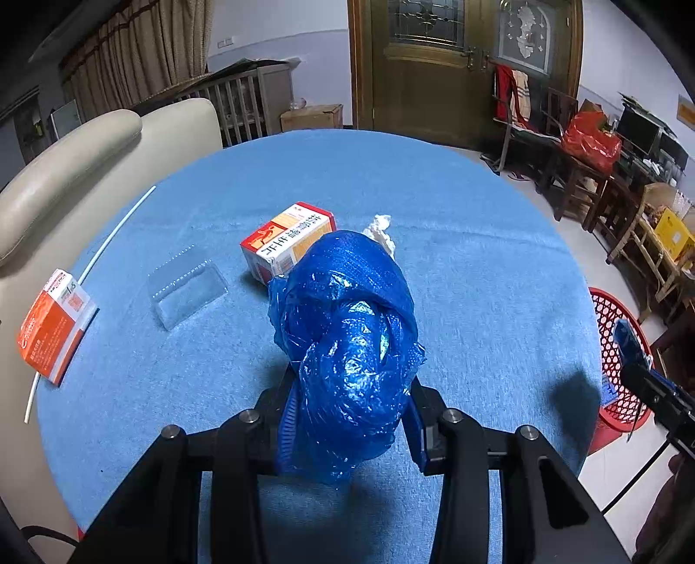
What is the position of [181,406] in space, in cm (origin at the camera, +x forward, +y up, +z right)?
(17.5, -8.9, -13.4)

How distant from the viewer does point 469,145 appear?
2128 millimetres

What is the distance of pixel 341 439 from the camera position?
0.276ft

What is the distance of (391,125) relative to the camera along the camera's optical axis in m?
2.137

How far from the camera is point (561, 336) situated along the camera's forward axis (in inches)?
7.68

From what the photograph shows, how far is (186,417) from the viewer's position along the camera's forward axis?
0.555 feet

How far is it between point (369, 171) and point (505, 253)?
10.16 inches

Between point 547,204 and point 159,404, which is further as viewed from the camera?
point 547,204

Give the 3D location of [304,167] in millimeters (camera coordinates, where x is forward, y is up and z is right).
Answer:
(432, 233, -74)

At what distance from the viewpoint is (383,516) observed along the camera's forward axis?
0.125 metres

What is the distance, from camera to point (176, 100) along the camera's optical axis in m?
1.364

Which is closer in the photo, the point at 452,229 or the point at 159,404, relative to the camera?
the point at 159,404

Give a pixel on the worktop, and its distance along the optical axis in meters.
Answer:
(478, 282), 0.245 meters

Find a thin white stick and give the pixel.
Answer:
(117,228)

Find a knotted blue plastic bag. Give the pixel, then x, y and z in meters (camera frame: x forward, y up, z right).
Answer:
[348,347], at (0.087, -0.017, 0.001)

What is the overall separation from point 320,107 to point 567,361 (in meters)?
2.448

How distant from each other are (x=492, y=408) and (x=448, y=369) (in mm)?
48

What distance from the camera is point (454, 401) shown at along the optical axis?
0.173 metres

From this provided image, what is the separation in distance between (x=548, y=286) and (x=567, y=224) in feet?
5.954

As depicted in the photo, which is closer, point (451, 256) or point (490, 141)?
point (451, 256)
